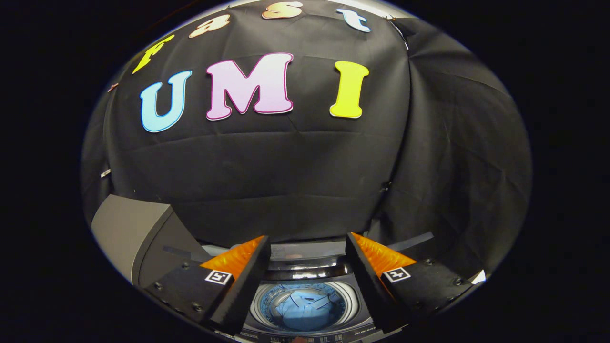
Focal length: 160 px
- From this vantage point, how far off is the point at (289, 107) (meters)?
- 0.550 metres
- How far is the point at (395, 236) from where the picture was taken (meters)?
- 0.763 metres
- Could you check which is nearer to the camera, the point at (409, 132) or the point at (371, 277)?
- the point at (371, 277)
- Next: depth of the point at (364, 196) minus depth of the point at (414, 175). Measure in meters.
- 0.183 metres
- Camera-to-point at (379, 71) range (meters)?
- 0.504 metres
